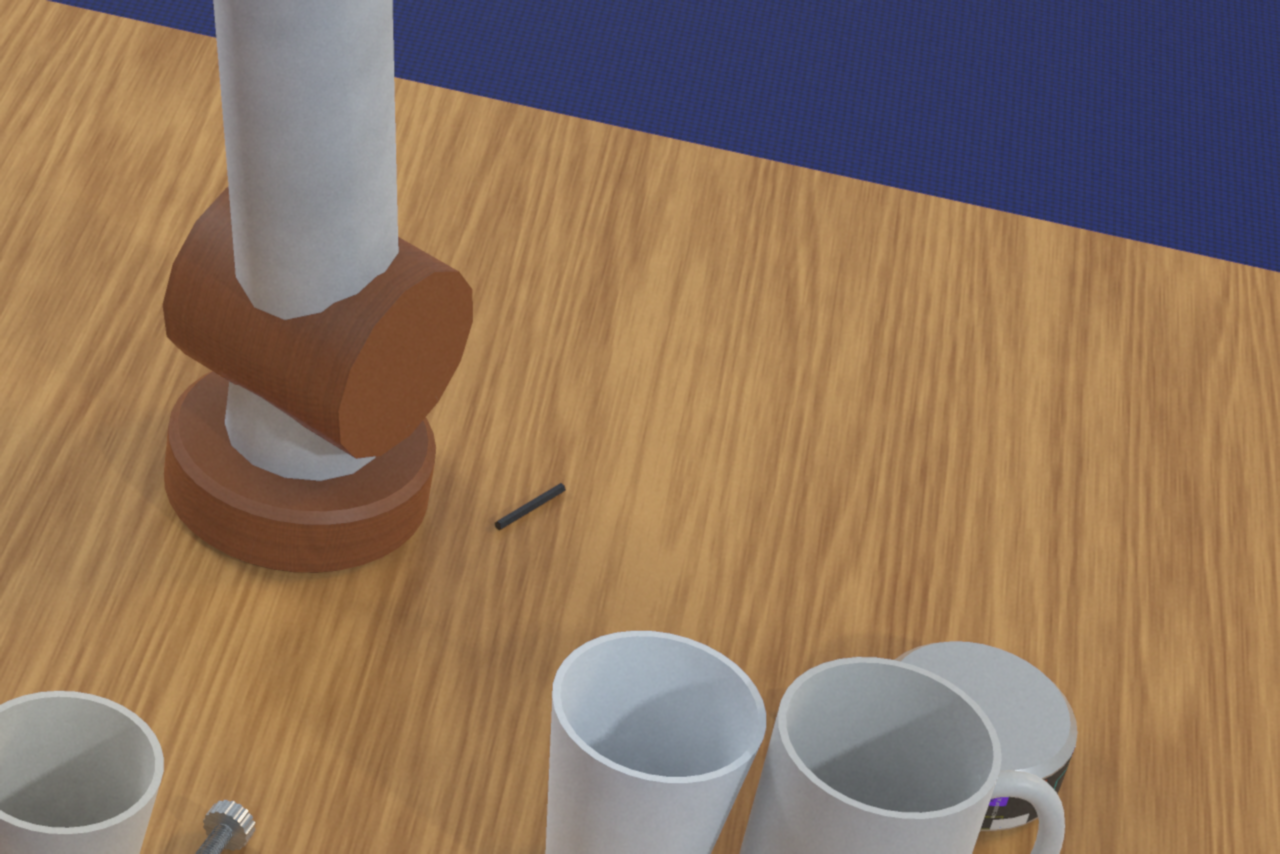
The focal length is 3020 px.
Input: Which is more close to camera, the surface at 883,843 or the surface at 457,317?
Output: the surface at 883,843
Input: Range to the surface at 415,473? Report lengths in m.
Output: 1.31 meters
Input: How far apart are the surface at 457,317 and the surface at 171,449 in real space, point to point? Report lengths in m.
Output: 0.14 meters
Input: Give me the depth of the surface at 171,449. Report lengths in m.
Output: 1.31 meters
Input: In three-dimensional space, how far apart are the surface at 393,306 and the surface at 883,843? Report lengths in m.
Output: 0.31 meters
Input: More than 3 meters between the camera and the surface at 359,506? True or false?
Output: false
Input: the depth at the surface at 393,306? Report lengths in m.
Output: 1.23 meters
